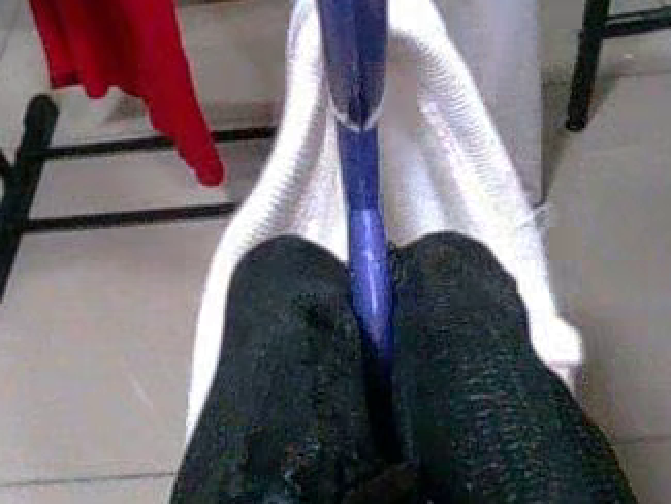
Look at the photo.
Along the camera's viewing axis, the point at (85, 242) is 107.4 centimetres out.
The point at (548, 410) and the point at (273, 372) sit about 2.2 centimetres from each other.
The camera sees the point at (583, 75) at a depth of 101.0 centimetres.
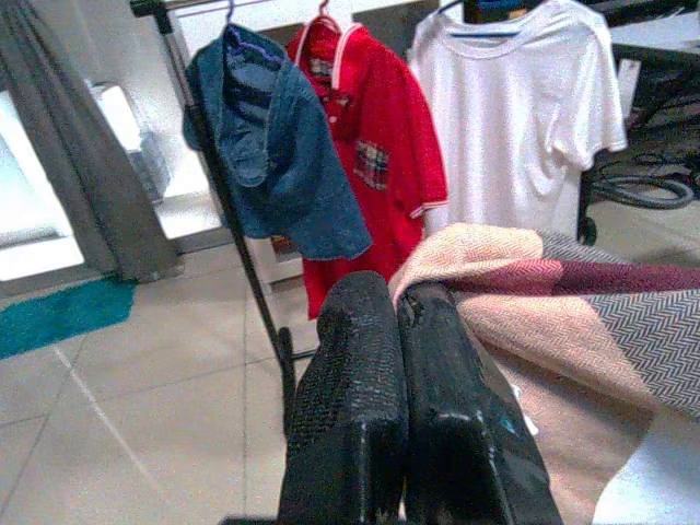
Along the camera's viewing axis, the point at (421, 345) is 6.8 centimetres out.
The point at (294, 131) and the point at (480, 299) sit about 66.7 centimetres from each other.
The camera sees the point at (108, 133) at a depth of 132.6 centimetres.
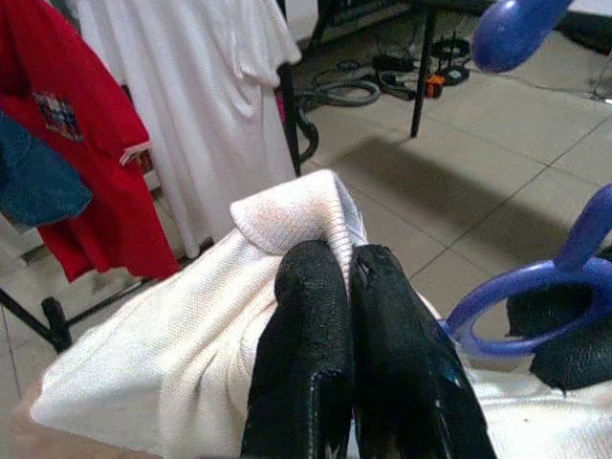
Along the camera's viewing axis, the point at (352, 275) is 8.4 centimetres out.
The point at (230, 165) and the point at (83, 272) sit about 44.5 centimetres from each other.
The camera sees the point at (23, 374) at a depth of 95.3 centimetres.
